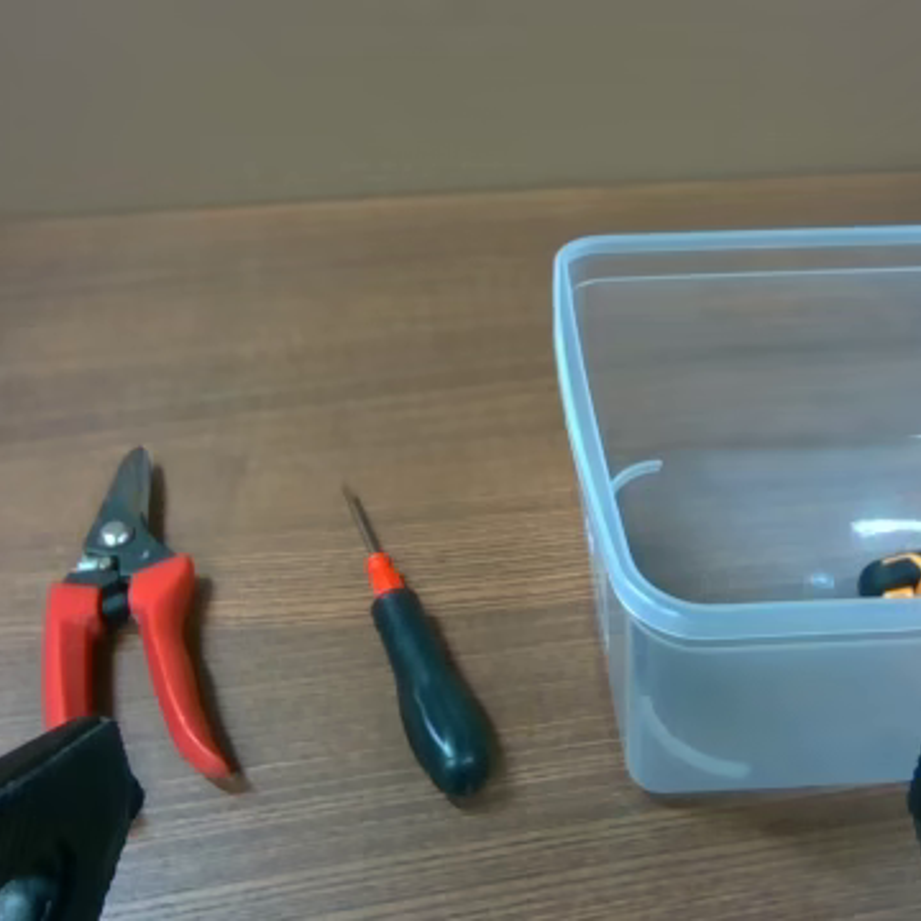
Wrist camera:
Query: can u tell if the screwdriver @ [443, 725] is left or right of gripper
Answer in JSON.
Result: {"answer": "left"}
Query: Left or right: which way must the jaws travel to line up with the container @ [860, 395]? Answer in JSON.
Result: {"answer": "right"}
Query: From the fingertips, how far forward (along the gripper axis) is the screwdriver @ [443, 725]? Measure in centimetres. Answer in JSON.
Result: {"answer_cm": 11.7}
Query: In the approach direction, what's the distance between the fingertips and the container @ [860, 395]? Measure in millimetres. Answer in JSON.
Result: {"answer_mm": 264}
